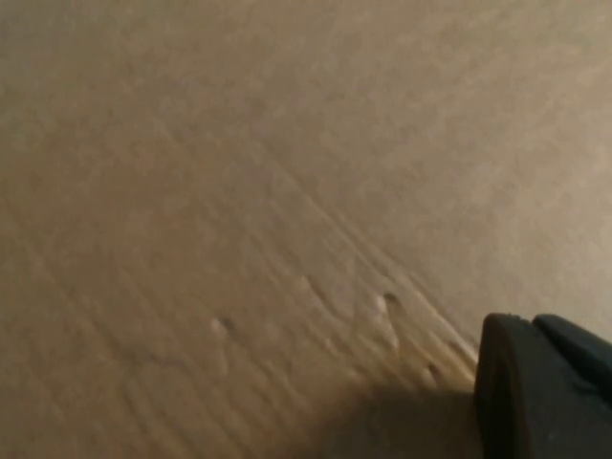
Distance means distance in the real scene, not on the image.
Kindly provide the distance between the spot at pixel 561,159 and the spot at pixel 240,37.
I get 76 millimeters.
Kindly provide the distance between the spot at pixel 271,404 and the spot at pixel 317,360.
I get 11 millimeters.
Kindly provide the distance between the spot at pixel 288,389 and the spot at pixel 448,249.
I get 42 millimeters.
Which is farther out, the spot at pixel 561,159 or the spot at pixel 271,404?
The spot at pixel 561,159 is more distant.
